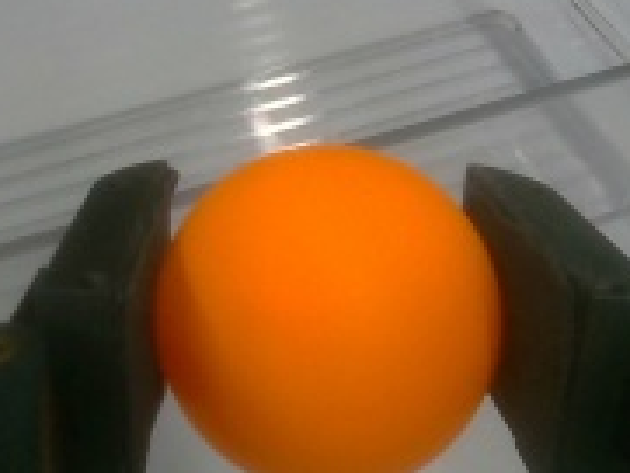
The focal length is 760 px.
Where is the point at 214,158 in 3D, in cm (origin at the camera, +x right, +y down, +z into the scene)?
(-3.3, -2.6, 24.3)

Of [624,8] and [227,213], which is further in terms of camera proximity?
[624,8]

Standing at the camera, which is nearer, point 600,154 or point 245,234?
point 245,234

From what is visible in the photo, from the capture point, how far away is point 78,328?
0.071 metres

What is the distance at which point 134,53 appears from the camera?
23.5cm

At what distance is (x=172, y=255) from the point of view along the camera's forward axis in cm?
8.6

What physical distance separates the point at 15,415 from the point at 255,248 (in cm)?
3.0

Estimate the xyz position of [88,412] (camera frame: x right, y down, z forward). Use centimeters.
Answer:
(-2.2, 1.7, 7.2)

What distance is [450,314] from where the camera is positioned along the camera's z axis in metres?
0.081

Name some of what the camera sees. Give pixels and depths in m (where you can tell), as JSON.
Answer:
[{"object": "orange ball", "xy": [328, 314], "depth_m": 0.078}, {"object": "clear plastic tray", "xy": [207, 81]}]

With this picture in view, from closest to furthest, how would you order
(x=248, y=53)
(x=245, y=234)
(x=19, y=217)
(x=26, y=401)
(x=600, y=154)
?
(x=26, y=401) < (x=245, y=234) < (x=600, y=154) < (x=19, y=217) < (x=248, y=53)

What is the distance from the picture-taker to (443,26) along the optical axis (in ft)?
0.915

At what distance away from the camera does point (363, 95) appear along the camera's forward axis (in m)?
0.259

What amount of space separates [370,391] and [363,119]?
183 millimetres

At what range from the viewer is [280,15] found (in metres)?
0.245

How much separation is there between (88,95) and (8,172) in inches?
1.42

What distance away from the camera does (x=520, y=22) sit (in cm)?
27.8
